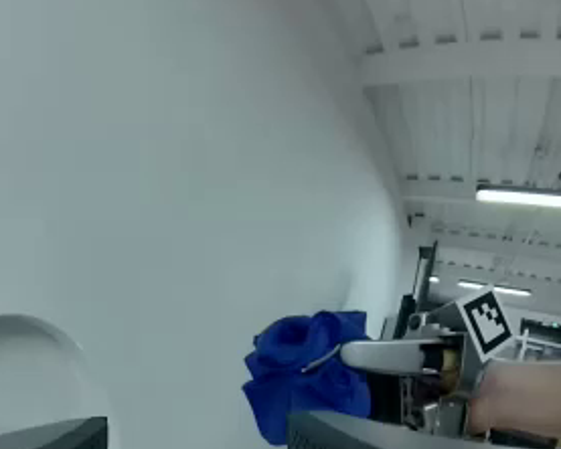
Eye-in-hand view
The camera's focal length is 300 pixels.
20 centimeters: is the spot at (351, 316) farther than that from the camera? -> Yes.
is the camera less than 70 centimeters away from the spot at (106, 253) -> Yes.
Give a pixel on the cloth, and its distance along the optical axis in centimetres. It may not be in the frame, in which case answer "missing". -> (304, 381), 23.9 centimeters
